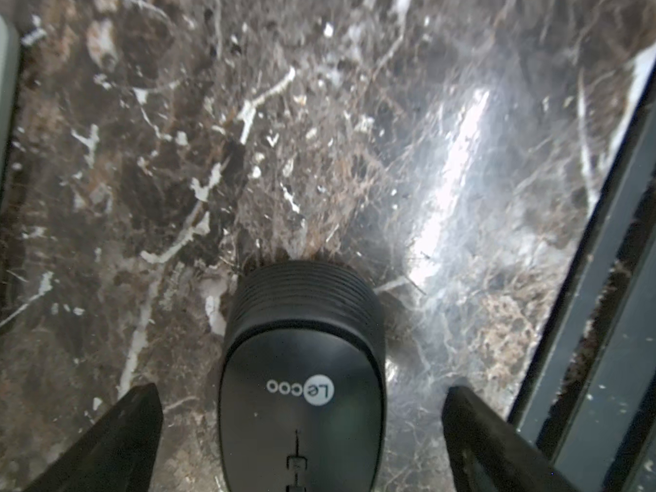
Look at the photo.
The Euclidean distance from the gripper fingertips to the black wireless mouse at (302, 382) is 0.8 cm.
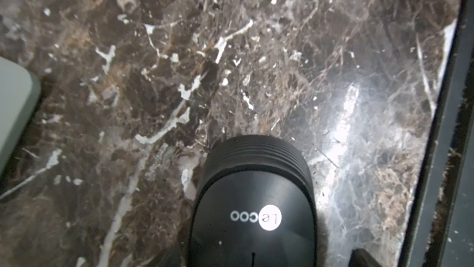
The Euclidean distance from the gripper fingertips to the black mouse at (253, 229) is 1.6 cm.
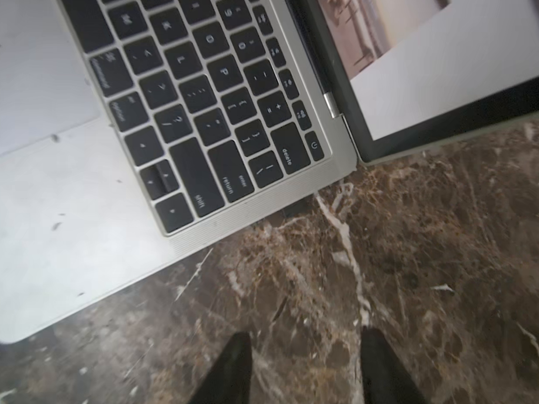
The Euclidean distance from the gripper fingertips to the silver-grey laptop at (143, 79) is 15.0 cm.
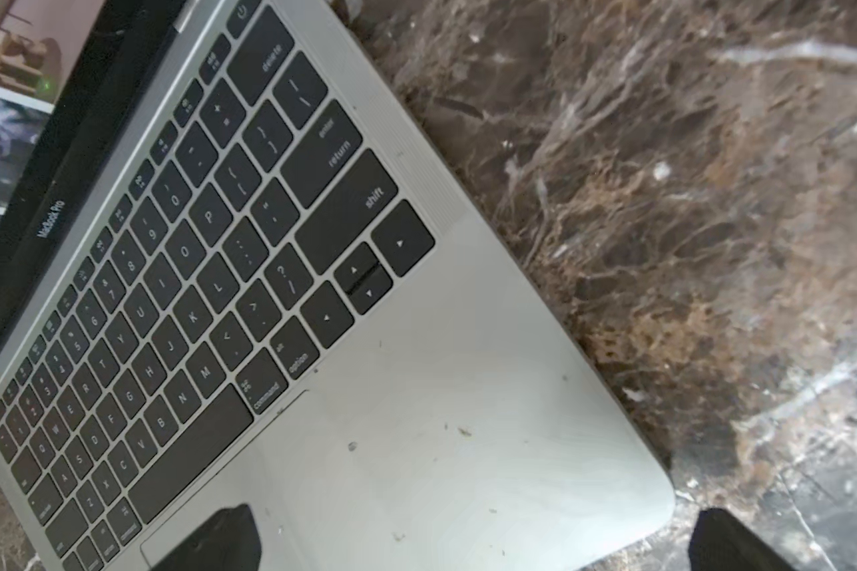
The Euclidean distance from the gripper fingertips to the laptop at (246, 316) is 11.1 cm.
